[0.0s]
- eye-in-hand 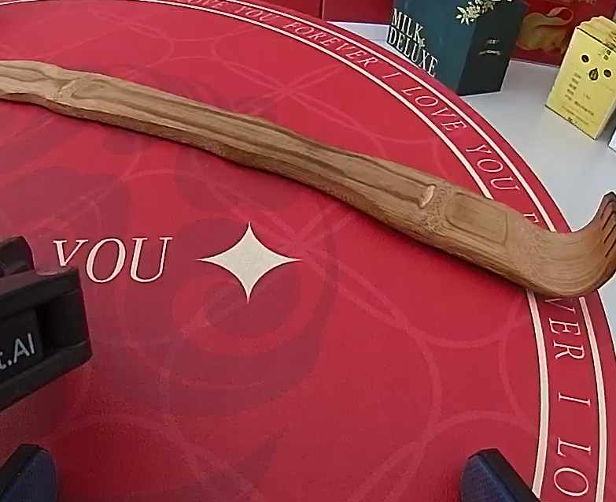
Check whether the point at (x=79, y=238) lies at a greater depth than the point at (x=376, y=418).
yes
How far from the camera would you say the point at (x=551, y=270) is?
14.5 cm
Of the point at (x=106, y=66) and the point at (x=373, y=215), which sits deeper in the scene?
the point at (x=106, y=66)
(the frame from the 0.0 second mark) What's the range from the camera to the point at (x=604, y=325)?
14.2 cm
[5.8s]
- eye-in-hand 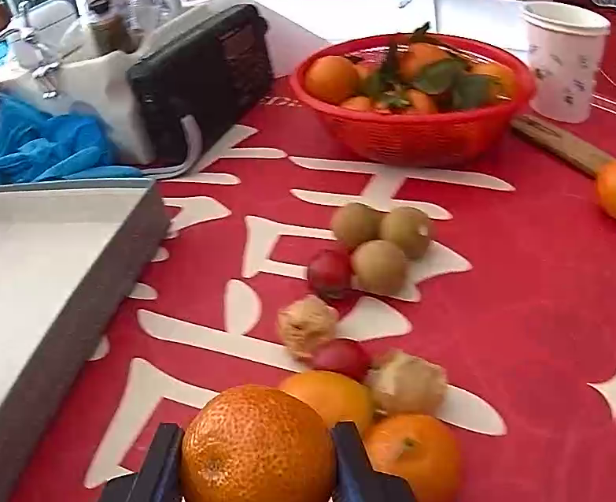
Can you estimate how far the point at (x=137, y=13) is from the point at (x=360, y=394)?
33.1 cm
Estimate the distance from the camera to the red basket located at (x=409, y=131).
27.0 cm
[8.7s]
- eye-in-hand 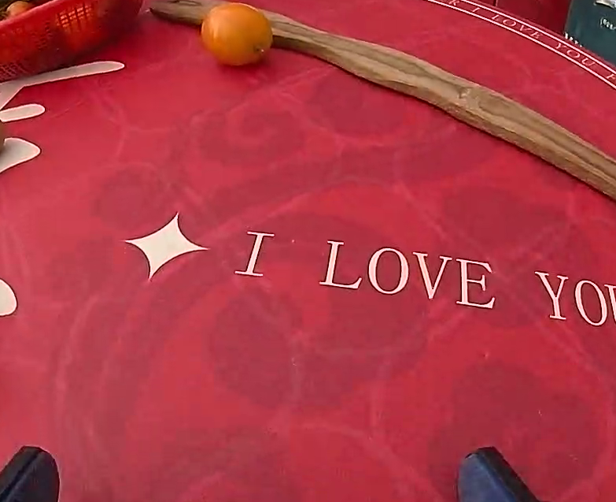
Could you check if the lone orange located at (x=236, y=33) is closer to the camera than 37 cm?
yes
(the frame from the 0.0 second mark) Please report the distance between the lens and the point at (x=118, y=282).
13.7 cm
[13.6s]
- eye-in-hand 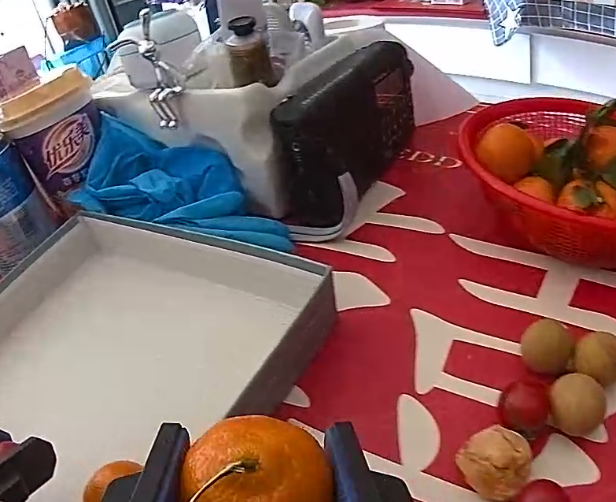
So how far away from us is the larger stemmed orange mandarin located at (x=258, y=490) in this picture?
8.9 cm
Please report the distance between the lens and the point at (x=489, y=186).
24.7 cm
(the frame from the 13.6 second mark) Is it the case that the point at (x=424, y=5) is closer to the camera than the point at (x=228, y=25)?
no
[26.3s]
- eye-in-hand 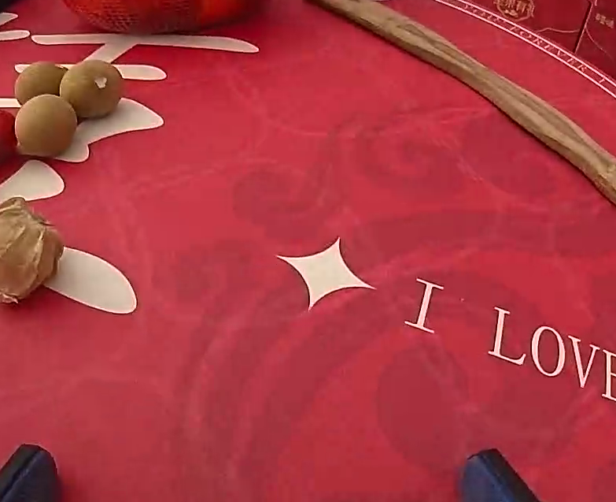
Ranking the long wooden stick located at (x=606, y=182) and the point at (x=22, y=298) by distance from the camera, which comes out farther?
the long wooden stick located at (x=606, y=182)
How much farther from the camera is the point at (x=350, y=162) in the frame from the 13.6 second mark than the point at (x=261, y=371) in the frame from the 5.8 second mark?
10.2 cm
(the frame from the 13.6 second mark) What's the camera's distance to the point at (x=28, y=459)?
14.5 cm
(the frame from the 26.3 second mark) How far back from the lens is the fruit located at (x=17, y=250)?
11.8 cm
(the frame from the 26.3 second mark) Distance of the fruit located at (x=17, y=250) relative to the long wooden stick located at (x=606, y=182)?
22.7 cm
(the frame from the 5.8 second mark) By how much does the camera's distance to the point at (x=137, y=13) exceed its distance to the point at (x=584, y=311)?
13.0 cm
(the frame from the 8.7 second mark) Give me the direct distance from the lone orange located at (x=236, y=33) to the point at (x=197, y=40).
5.9 cm
